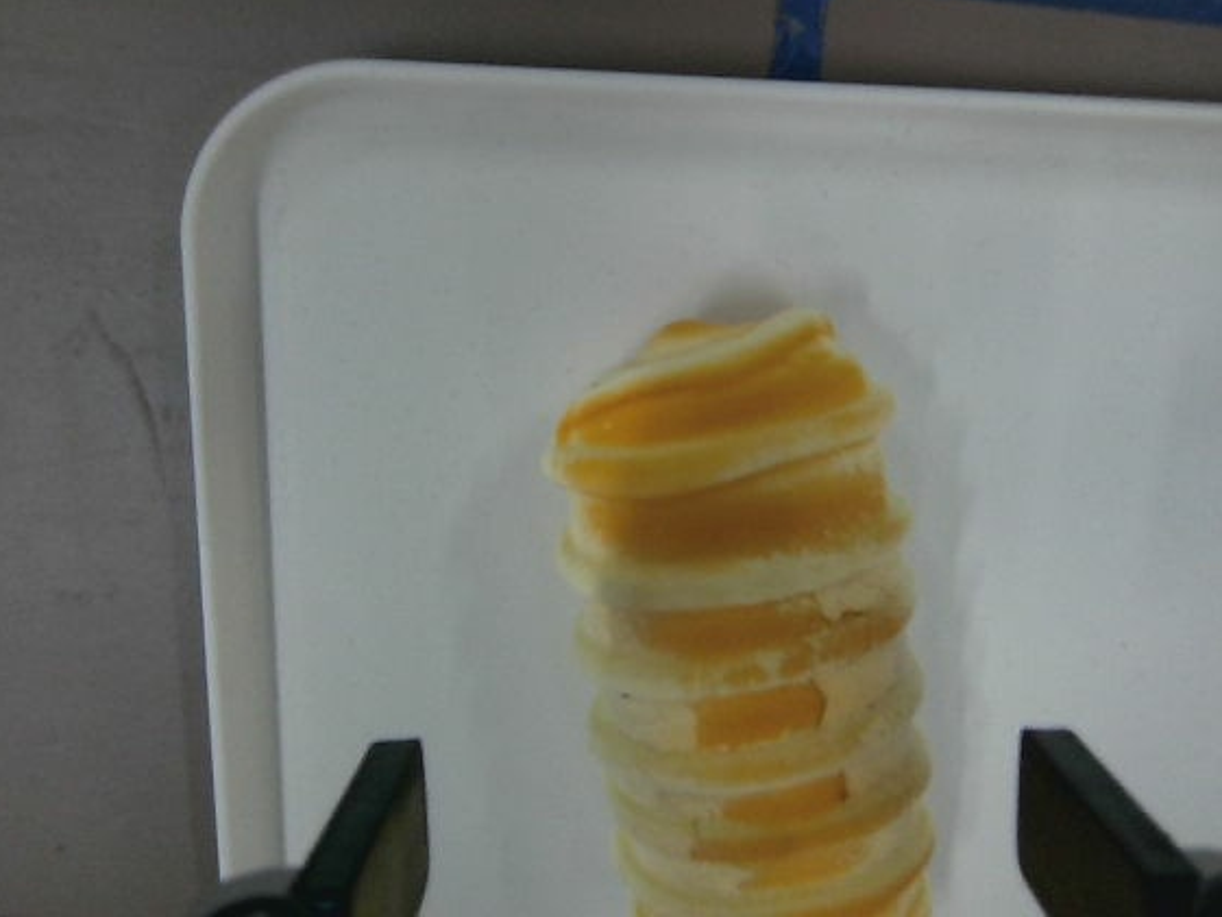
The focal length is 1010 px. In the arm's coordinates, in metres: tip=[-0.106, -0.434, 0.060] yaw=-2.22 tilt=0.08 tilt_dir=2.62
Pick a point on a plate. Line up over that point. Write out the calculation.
Plate: at (1083, 286)
Spot straight below the gripper: (706, 698)
Gap right in the image ≈ 0.079 m
Gap up in the image ≈ 0.068 m
Image right, in the arm's axes = (cos(yaw), sin(yaw)) = (cos(-2.22), sin(-2.22)) = (-0.605, -0.797)
Image up, in the arm's axes = (-sin(yaw), cos(yaw)) = (0.797, -0.605)
Move = gap right × image right + gap up × image up = 0.079 × (-0.605, -0.797) + 0.068 × (0.797, -0.605) = (0.006, -0.104) m
New position = tip + move = (-0.106, -0.434) + (0.006, -0.104) = (-0.100, -0.538) m
Length of the move = √(0.006² + (-0.104)²) = 0.104 m
Lined up already (within 0.02 m)? 0.104 ≥ 0.02, so no
